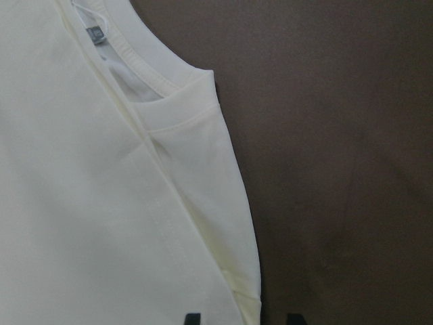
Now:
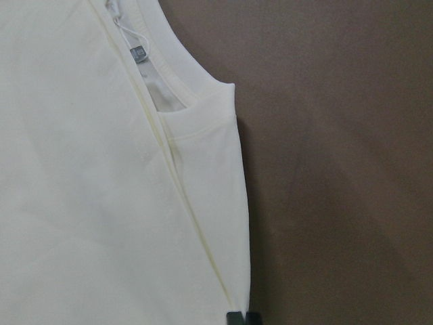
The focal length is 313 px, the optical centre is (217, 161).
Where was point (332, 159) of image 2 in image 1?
[396, 173]
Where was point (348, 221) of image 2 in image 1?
[421, 248]
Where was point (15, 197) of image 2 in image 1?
[1, 222]
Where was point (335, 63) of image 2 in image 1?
[394, 59]
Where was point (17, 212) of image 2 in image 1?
[4, 241]
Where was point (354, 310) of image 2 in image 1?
out of view
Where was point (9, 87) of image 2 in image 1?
out of view
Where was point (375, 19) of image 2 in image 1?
out of view
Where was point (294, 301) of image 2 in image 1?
out of view
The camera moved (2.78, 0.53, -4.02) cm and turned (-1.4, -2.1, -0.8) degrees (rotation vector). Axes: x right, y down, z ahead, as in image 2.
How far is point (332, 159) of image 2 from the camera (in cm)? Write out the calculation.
Match in image 1: (396, 173)
Lens distortion: small
With the camera's turn undone = (396, 173) rotated by (1.4, 2.1, 0.8) degrees = (411, 168)
Shift in x = 411 - 332 = 79 px
Pixels from centre = 411 - 217 = 194 px
Depth = (focal length · move right - pixels from centre · move ahead) / shift = (313 · 2.78 - 194 · (-4.02)) / 79 = (870.14 - (-779.88)) / 79 = 1650.02 / 79 = 20.9 cm
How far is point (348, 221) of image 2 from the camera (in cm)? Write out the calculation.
Match in image 1: (421, 248)
Lens distortion: small
With the camera's turn undone = (421, 248) rotated by (1.4, 2.1, 0.8) degrees = (435, 245)
Shift in x = 435 - 348 = 87 px
Pixels from centre = 435 - 217 = 218 px
Depth = (focal length · move right - pixels from centre · move ahead) / shift = (313 · 2.78 - 218 · (-4.02)) / 87 = (870.14 - (-876.36)) / 87 = 1746.5 / 87 = 20.1 cm
